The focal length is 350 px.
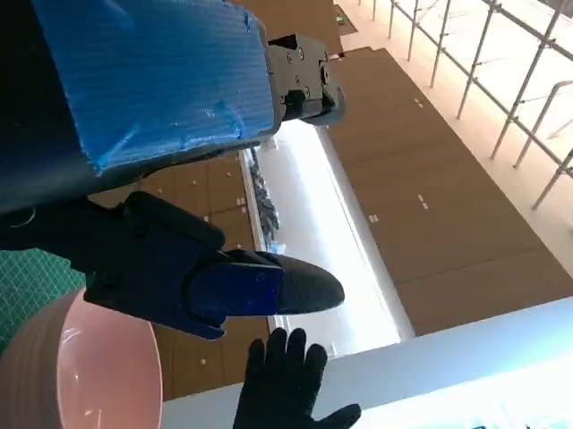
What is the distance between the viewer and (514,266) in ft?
4.34

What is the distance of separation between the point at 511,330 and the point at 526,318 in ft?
0.15

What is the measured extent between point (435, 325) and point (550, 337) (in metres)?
0.56

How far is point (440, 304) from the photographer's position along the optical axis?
1309mm

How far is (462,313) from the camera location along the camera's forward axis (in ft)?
4.18

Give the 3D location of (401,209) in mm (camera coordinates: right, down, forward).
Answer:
(517, -33, 1562)

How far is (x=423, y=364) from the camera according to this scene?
751 millimetres

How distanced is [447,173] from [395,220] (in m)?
0.34

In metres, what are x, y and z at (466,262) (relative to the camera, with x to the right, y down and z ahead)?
(0.709, 0.179, 1.370)

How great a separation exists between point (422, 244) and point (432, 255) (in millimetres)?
62

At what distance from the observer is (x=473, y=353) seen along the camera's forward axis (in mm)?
742

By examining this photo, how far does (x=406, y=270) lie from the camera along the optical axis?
4.626 ft

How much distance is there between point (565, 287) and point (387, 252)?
0.63m

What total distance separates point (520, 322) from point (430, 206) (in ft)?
2.73

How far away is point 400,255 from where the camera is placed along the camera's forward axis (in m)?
1.45

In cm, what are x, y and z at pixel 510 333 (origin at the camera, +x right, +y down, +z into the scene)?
(48.7, 25.3, 75.0)

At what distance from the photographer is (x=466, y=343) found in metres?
0.76

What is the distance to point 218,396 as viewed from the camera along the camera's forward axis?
812 millimetres
